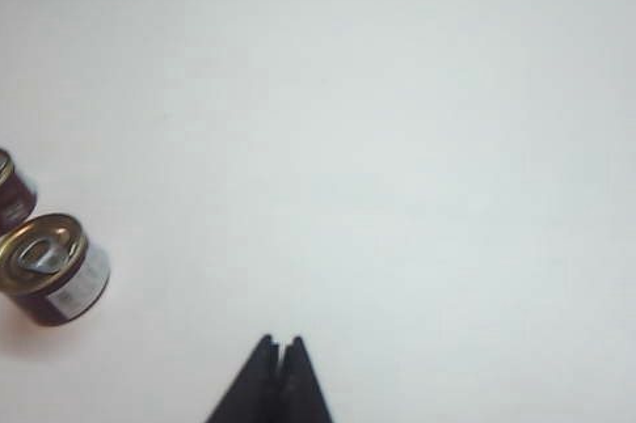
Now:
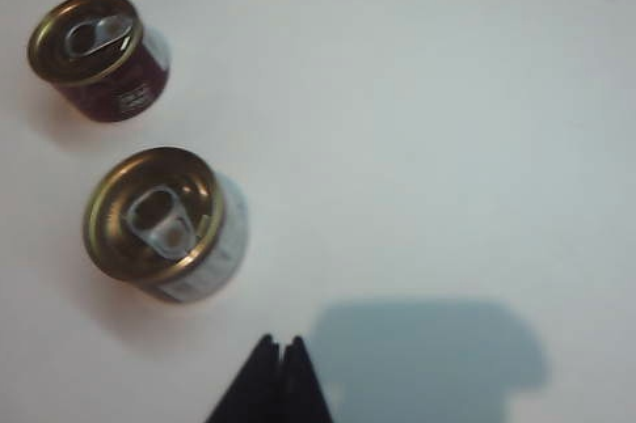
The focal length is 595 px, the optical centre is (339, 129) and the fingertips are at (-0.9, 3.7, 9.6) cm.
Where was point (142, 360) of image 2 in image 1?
[37, 367]
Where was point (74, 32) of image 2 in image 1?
out of view
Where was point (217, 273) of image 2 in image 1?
[89, 287]
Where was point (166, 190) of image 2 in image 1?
[45, 239]
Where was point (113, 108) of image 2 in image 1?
out of view
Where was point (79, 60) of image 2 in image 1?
out of view
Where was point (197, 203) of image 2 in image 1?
[68, 241]
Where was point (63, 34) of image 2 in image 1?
out of view
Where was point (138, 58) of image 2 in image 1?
[13, 181]
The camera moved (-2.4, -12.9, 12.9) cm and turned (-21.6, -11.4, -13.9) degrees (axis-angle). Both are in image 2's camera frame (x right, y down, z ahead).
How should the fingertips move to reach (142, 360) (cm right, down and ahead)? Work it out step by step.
Same point in image 1: (37, 367)
Lens distortion: small
Without the rotation = (37, 367) rotated by (21.6, 11.4, 13.9) degrees = (169, 69)
Disparity in y = 69 - 360 = -291 px
Pixels from centre = 69 - 129 = -60 px
Depth = (focal length * move down - pixels from centre * move ahead) / disparity = (595 * (-12.9) - (-60) * 12.9) / (-291) = (-7675.5 - (-774)) / (-291) = -6901.5 / (-291) = 23.7 cm
Right of the camera = (x - centre x) * depth / focal length = (142 - 339) * 23.7 / 595 = -7.8 cm
Down from the camera = (y - centre y) * depth / focal length = (360 - 129) * 23.7 / 595 = 9.2 cm
From the fingertips = (right, down, depth) - fingertips = (-7.8, 9.2, 23.7) - (-0.9, 3.7, 9.6) = (-6.9, 5.5, 14.1) cm
Between the fingers? no
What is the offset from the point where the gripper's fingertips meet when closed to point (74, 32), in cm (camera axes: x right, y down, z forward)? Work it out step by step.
Same point in image 1: out of view, so can't triangulate
Estimated depth: about 28.5 cm
Right of the camera = (x - centre x) * depth / focal length = (74 - 339) * 28.5 / 595 = -12.7 cm
Down from the camera = (y - centre y) * depth / focal length = (32 - 129) * 28.5 / 595 = -4.6 cm
From the fingertips = (right, down, depth) - fingertips = (-12.7, -4.6, 28.5) - (-0.9, 3.7, 9.6) = (-11.8, -8.3, 18.9) cm
Between the fingers? no
